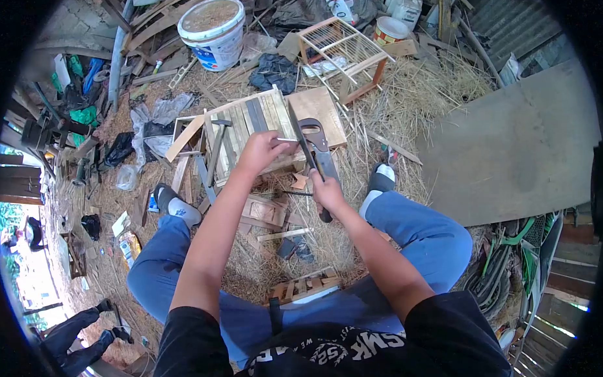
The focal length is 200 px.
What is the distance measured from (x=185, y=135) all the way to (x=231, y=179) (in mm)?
553

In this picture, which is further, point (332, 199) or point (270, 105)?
point (270, 105)

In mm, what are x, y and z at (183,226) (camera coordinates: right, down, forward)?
(-422, 132, 614)

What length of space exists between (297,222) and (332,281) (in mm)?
294

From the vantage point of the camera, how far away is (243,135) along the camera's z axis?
0.605 metres

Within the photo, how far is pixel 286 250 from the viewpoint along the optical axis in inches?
30.23

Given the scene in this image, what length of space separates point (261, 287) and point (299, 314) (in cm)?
41.9

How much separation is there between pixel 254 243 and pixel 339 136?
0.564m

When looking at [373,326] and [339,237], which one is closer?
[373,326]

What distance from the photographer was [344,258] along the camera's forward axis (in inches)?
31.14

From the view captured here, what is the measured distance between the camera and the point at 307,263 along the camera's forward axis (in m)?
0.792

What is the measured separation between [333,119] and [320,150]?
15.1 centimetres

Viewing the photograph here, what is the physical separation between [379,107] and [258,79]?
57.5 centimetres

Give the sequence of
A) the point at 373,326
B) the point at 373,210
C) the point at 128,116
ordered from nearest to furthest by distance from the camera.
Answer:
the point at 373,326 → the point at 373,210 → the point at 128,116

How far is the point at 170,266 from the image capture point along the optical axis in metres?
0.394

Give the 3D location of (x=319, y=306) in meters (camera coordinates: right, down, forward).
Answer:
(0.044, 0.287, 0.424)

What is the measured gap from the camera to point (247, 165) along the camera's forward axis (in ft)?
1.402

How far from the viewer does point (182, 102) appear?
839 millimetres

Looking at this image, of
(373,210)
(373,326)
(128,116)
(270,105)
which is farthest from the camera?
(128,116)

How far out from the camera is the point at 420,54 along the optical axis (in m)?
0.797

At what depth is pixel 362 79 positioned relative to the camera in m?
0.813

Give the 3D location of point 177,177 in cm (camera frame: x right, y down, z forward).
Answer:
(-59.2, -5.5, 82.2)
